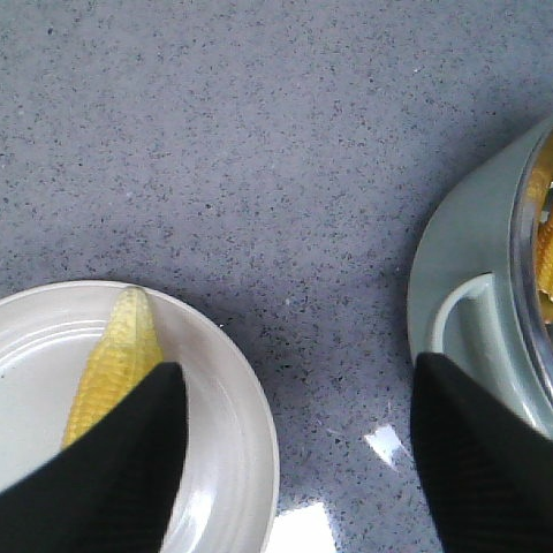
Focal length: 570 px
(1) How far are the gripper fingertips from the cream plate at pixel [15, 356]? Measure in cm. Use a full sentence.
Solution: The Euclidean distance from the gripper fingertips to the cream plate at pixel [15, 356] is 24.7 cm.
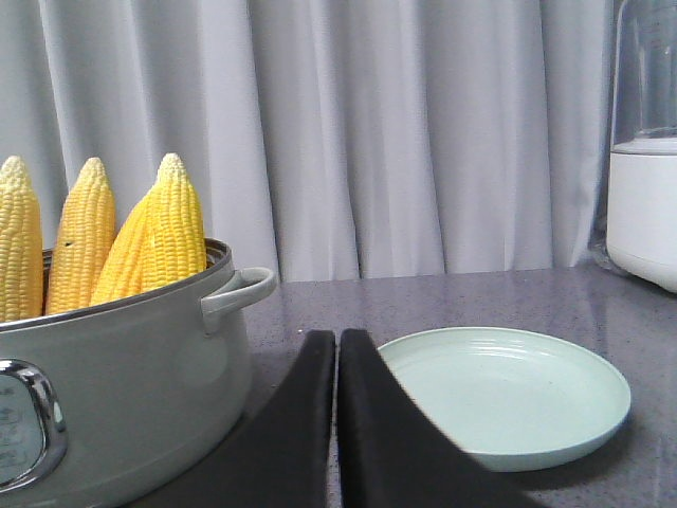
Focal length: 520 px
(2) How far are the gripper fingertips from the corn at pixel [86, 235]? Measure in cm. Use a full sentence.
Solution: The Euclidean distance from the gripper fingertips to the corn at pixel [86, 235] is 38.6 cm.
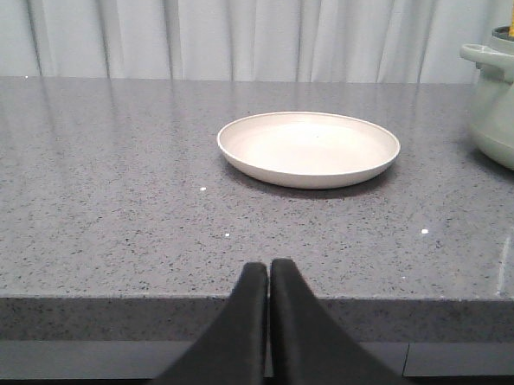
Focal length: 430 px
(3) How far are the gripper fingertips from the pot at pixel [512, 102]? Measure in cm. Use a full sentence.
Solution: The Euclidean distance from the gripper fingertips to the pot at pixel [512, 102] is 38.9 cm.
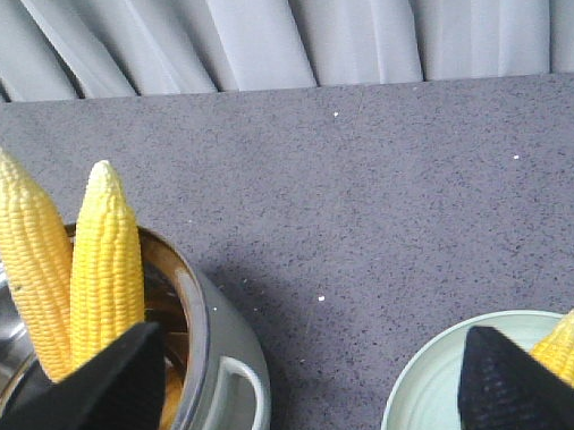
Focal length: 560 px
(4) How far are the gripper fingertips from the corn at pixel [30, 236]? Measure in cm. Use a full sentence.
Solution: The Euclidean distance from the gripper fingertips to the corn at pixel [30, 236] is 30.3 cm.
